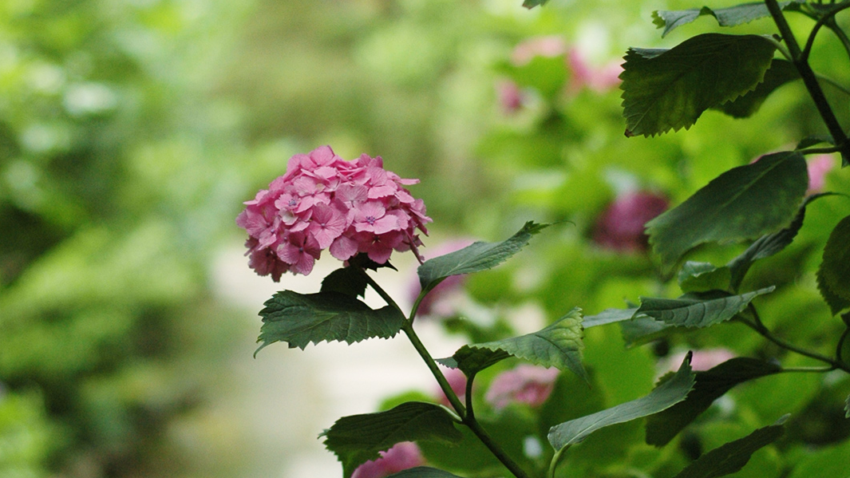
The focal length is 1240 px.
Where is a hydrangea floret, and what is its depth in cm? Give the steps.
Pixel: (330, 213)
Endpoints: (240, 226), (422, 201)
Span in the image = sqrt((422 - 240)^2 + (226 - 201)^2) = 184 px
Actual span ≈ 13.3 cm
Distance from the camera = focal length * actual span / span in the image = 1240 * 13.3 / 184 = 89.6 cm
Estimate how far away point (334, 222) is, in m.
0.886
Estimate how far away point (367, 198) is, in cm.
90.1
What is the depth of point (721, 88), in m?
0.891
